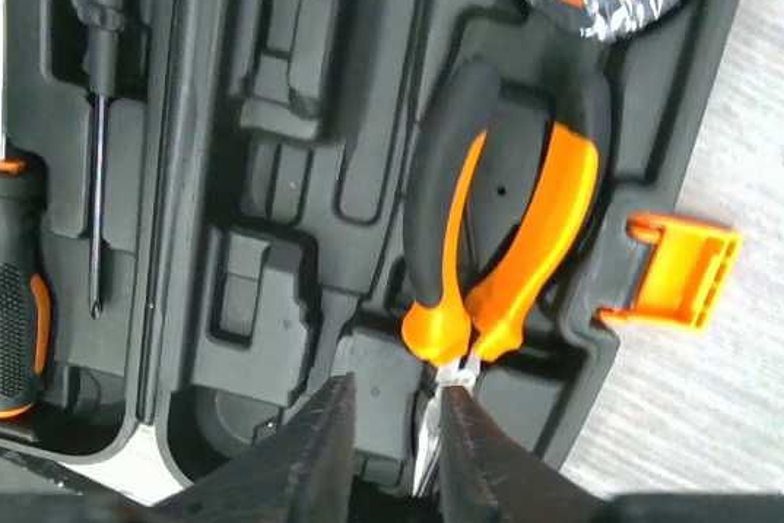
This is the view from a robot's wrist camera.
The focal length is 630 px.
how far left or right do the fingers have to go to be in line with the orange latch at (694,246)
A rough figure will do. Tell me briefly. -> It comes to 4 inches to the right.
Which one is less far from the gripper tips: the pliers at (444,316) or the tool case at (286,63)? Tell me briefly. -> The nearer one: the pliers.
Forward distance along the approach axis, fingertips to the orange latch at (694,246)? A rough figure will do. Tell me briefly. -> 3 inches.
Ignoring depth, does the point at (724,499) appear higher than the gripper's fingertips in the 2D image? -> No.
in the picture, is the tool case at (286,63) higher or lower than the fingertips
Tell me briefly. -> In the picture, the tool case at (286,63) appears higher than the fingertips.
